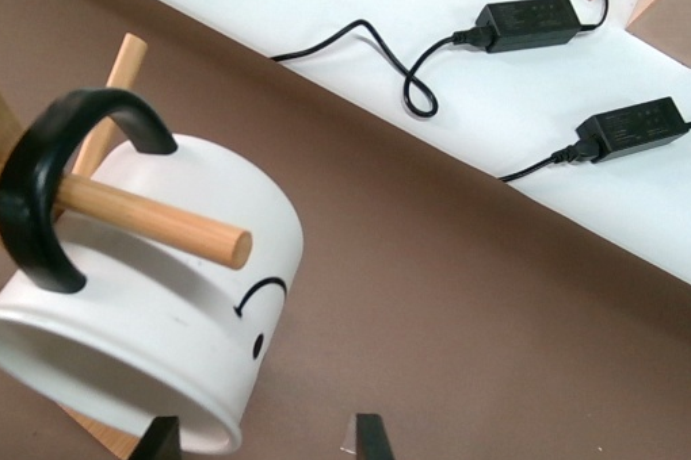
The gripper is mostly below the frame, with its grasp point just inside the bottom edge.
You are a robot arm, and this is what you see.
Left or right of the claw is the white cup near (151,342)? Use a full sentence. To line up with the white cup near (151,342), the gripper must shift left.
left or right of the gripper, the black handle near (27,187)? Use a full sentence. The black handle near (27,187) lies to the gripper's left.
